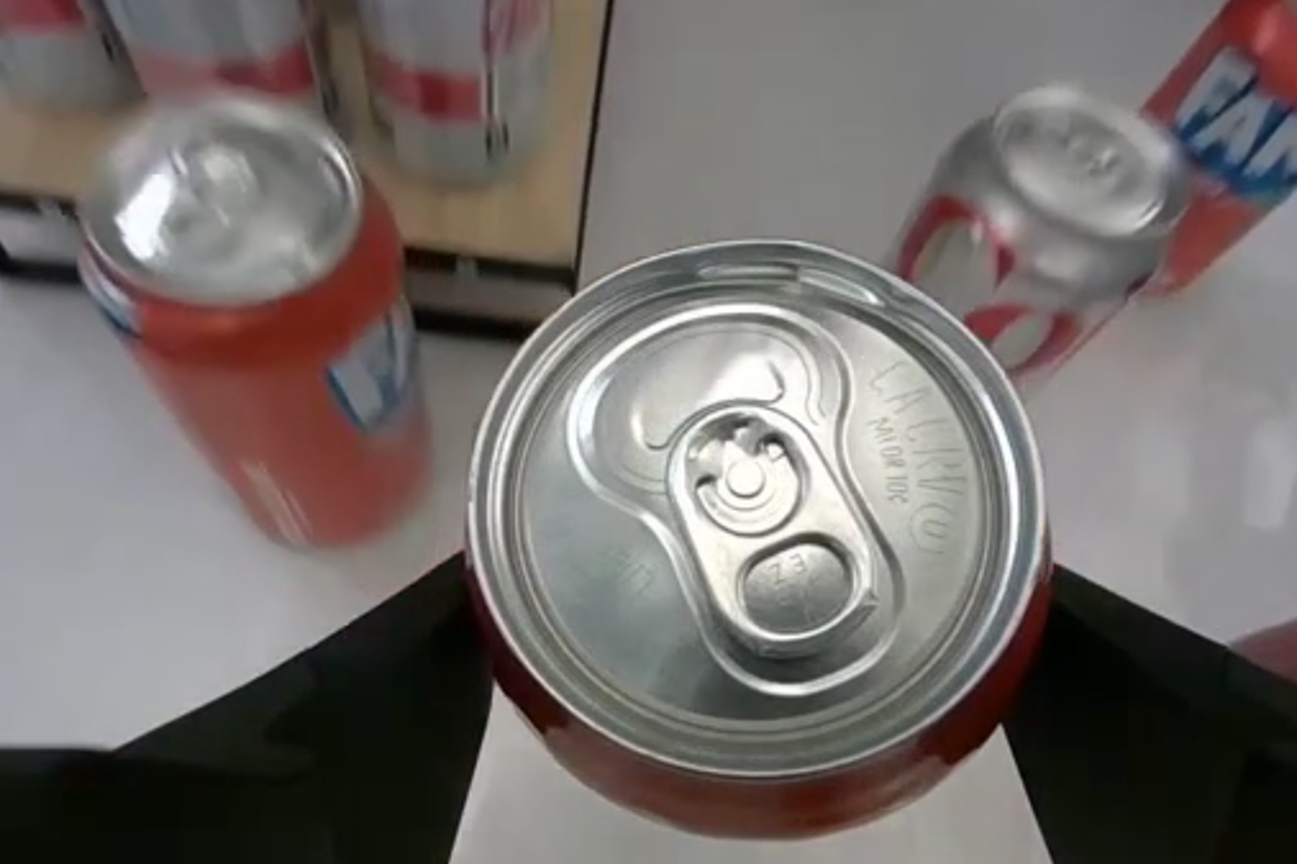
The true width of the red can at (x=239, y=229) is 6.0 cm.
In the real world, the longest dimension of the red can at (x=239, y=229) is about 12.3 cm.
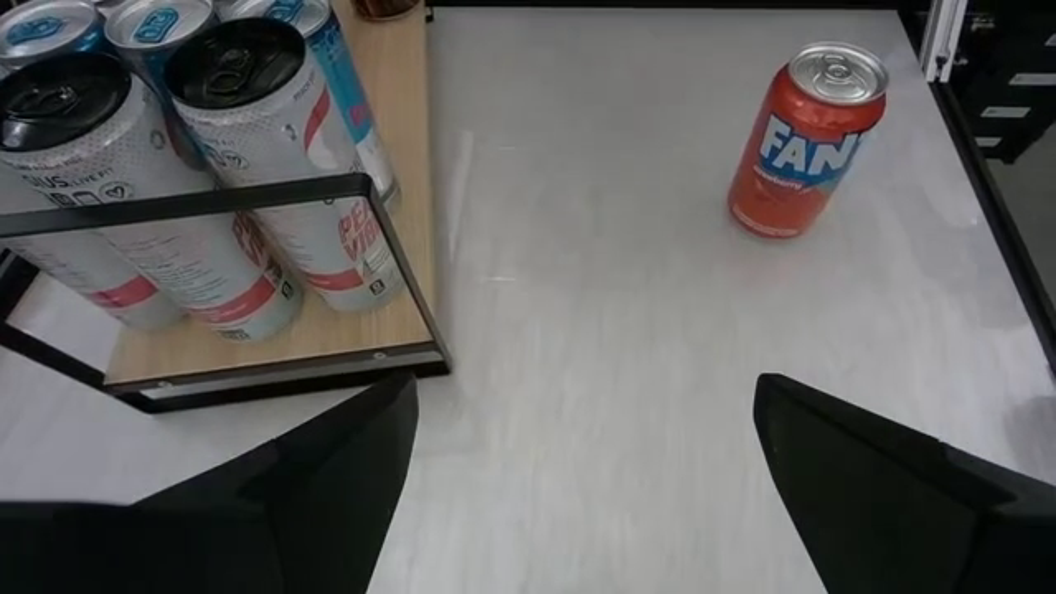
The true width of the can at (x=822, y=104) is 6.0 cm.
